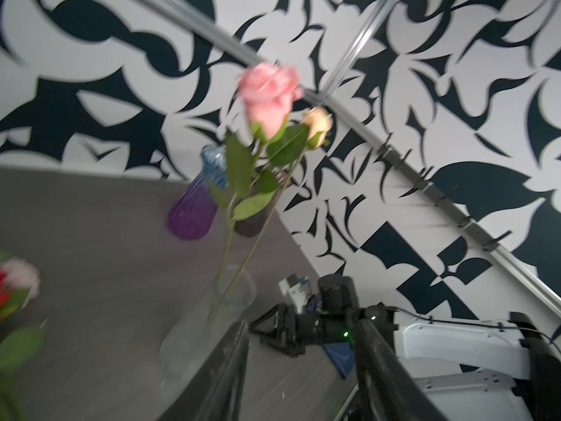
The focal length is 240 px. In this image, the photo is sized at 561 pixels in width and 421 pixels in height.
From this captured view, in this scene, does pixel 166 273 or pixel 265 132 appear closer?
pixel 265 132

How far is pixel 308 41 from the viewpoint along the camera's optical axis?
0.70 meters

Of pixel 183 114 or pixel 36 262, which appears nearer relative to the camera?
pixel 36 262

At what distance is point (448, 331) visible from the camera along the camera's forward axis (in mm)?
366

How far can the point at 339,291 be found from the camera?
448 mm

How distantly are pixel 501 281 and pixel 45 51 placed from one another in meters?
1.10

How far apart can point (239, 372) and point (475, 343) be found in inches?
16.90

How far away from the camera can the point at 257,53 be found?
0.65 m

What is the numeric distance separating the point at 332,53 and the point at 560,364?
0.88 metres

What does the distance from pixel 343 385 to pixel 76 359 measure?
1.776 ft

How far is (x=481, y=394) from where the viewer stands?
0.36 metres

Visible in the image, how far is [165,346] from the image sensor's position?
443 millimetres

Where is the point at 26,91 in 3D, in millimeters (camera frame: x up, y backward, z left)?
(211, -475, 478)

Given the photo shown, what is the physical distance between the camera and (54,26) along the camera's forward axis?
0.43 metres

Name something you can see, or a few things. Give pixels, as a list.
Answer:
- cream rose [317, 123]

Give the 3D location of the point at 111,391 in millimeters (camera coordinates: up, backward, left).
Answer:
(-243, -370, 243)

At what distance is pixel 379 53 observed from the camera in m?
0.76

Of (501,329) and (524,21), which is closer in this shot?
(501,329)
